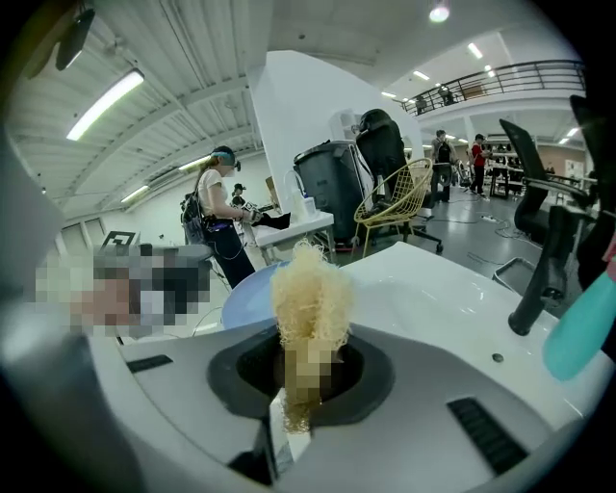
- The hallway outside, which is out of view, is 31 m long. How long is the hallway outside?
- The hallway outside is 31 m long.
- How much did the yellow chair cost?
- Can't tell from the photo
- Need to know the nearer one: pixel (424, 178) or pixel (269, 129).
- Pixel (424, 178).
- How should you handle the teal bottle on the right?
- Grip it gently and keep it upright
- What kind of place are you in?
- A large, bright indoor workspace
